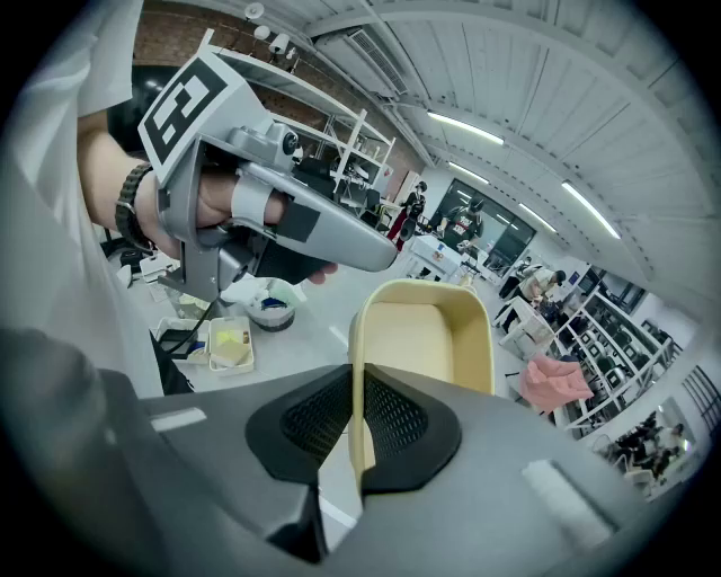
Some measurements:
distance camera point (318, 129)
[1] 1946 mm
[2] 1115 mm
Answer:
1
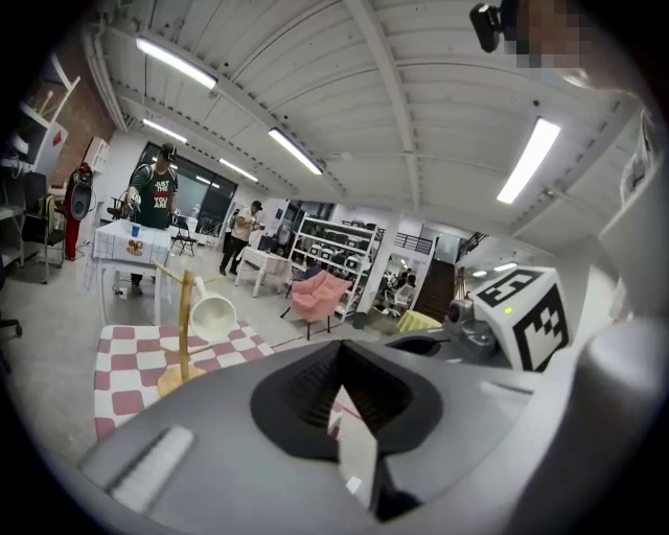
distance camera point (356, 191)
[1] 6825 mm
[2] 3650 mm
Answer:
2
